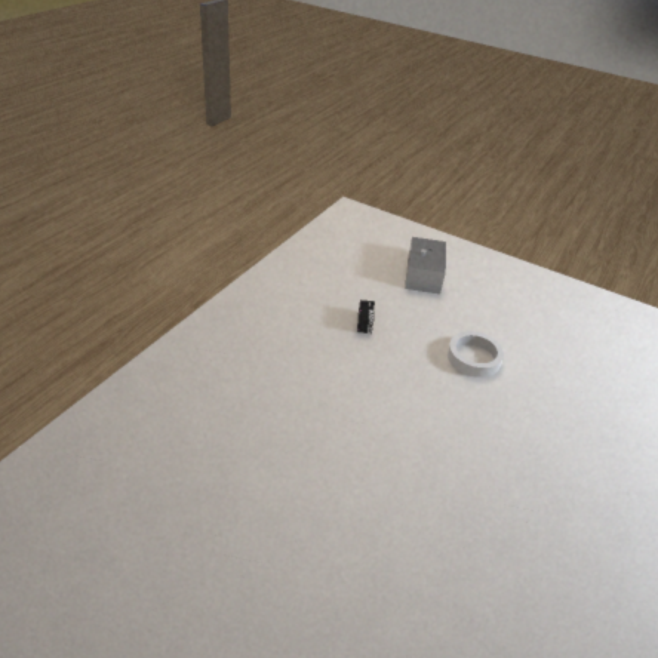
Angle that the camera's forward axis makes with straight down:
50 degrees
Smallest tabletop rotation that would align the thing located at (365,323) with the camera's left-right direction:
85 degrees
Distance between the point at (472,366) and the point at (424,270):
255mm
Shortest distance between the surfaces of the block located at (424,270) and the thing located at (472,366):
147mm
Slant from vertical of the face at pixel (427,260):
87 degrees
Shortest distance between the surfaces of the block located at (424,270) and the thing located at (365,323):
118mm
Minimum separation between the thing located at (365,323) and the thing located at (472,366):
145mm
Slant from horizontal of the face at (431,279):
89 degrees
